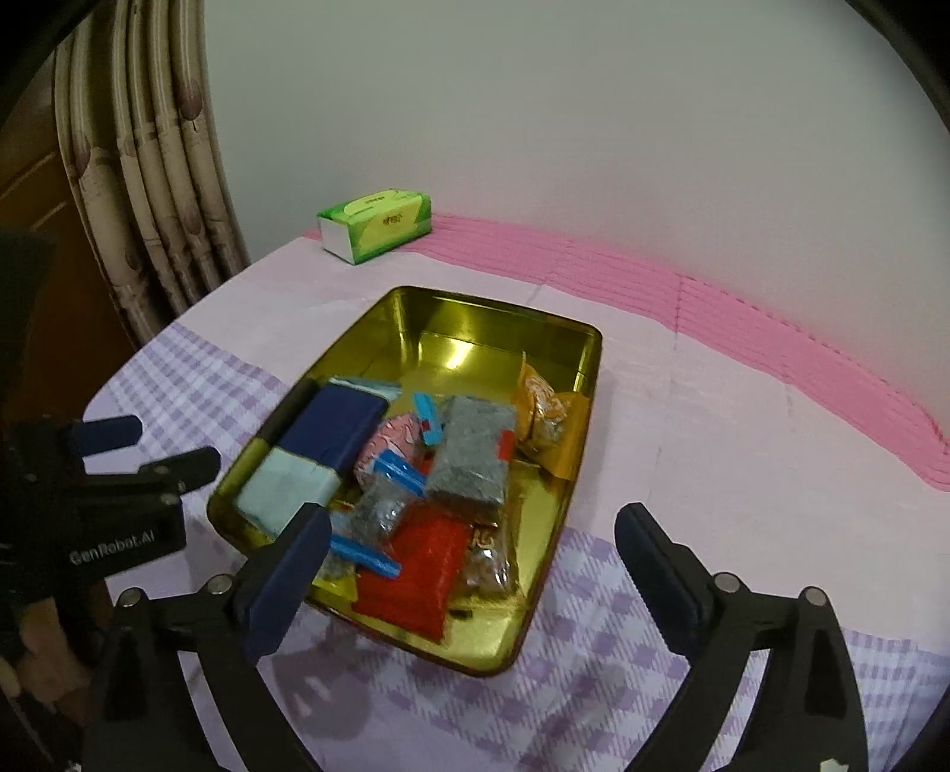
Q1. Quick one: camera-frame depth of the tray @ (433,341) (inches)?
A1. Approx. 12.4 in

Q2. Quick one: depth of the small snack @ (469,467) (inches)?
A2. Approx. 6.6 in

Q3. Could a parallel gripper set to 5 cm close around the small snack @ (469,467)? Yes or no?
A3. Yes

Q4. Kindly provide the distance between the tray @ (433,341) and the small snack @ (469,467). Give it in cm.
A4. Approx. 17.2 cm

